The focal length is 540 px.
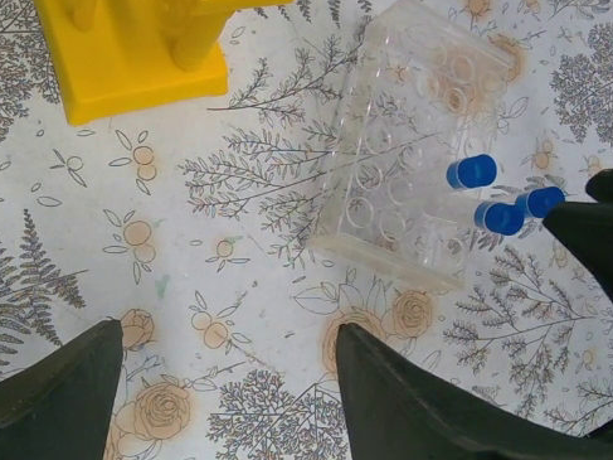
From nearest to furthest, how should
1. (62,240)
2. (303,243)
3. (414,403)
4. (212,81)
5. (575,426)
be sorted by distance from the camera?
(414,403) < (62,240) < (212,81) < (303,243) < (575,426)

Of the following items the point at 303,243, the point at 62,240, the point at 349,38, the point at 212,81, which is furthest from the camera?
the point at 349,38

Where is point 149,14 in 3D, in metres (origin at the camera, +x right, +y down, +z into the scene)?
(-0.072, -0.098, 0.244)

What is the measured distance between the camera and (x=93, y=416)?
0.114m

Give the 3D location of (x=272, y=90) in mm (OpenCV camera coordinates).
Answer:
(-19, -72, 284)

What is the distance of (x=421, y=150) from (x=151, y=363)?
191 mm

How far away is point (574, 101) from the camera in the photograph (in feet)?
1.267

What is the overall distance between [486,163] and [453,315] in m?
0.125

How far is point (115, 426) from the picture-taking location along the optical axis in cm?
22.8

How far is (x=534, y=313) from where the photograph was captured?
0.350 metres

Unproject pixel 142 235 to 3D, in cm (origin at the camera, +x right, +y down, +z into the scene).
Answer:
(-7.6, 0.2, 24.4)

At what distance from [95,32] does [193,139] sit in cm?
6.4

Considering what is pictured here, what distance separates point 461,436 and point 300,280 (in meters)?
0.205

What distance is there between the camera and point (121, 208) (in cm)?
24.1

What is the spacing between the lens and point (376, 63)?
316 millimetres

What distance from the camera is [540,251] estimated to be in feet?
1.174

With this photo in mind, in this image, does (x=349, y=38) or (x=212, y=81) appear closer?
(x=212, y=81)

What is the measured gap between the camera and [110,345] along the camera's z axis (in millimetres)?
130

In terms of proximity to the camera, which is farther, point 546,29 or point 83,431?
point 546,29

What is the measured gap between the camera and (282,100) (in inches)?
11.29

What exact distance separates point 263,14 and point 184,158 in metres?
0.090

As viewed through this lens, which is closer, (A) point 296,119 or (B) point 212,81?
(B) point 212,81
